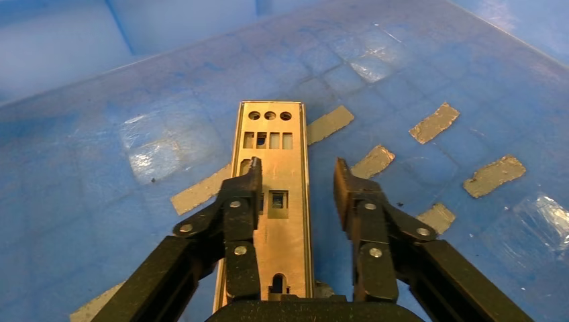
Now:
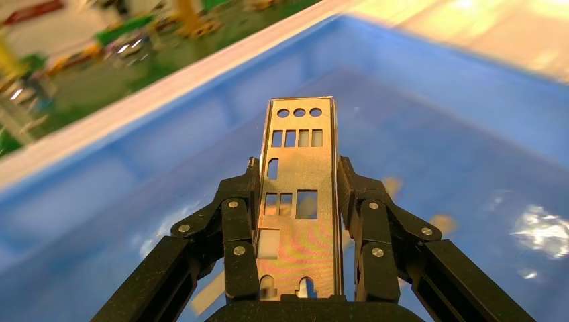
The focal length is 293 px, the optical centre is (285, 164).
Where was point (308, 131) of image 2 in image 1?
moved
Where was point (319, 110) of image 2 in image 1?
moved
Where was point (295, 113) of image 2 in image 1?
moved
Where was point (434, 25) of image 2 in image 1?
out of view
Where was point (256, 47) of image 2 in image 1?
out of view
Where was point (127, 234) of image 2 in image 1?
[106, 110]
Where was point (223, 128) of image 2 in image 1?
[246, 13]
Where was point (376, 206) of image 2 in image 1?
on the gripper
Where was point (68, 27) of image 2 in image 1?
out of view
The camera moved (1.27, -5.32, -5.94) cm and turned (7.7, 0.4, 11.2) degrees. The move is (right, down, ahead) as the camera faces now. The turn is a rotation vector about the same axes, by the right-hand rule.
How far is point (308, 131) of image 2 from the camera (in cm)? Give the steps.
Match in image 1: it moved, so can't triangulate
Depth by eye ≈ 18.2 cm
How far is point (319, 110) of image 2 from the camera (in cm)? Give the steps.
Match in image 1: it moved, so can't triangulate
Depth by eye ≈ 19.3 cm
